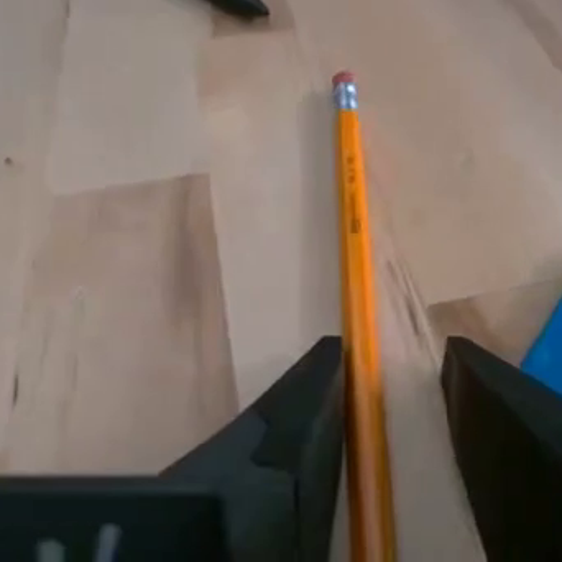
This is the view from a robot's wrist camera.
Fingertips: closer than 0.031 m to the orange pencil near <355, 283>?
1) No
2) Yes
2
